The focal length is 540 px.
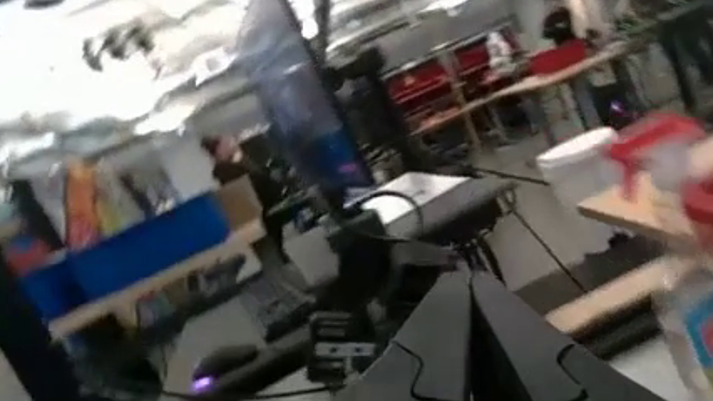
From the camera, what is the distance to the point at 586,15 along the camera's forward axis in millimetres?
4246

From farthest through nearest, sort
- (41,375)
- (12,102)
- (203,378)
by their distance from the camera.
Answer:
(12,102), (203,378), (41,375)

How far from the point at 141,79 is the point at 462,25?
264.3cm

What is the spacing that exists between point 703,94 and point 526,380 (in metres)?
4.409

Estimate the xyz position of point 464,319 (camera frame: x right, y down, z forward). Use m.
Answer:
(0.016, 0.018, 0.080)

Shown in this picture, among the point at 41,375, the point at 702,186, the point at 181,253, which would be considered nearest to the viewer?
the point at 702,186

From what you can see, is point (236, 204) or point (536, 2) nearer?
point (236, 204)

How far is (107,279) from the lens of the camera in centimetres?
218.7

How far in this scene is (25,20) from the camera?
3.995 meters

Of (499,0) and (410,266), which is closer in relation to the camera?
(410,266)

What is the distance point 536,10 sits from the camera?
464.2 centimetres

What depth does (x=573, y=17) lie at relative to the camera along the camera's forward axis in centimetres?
428.7

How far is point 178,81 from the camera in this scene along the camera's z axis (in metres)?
4.163

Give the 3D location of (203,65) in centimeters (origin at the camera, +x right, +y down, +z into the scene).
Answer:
(-112.5, -100.2, 417.1)

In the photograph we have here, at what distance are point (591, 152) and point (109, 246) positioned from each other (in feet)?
7.215

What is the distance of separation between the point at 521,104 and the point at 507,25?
699mm

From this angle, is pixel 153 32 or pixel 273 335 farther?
pixel 153 32

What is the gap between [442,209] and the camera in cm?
113.1

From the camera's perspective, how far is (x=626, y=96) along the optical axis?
3.768m

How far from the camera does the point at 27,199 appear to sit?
277.7 centimetres

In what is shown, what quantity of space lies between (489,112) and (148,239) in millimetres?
3389

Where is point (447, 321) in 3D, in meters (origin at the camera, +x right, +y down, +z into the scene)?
(0.014, 0.018, 0.080)

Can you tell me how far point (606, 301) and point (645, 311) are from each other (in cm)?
7.4
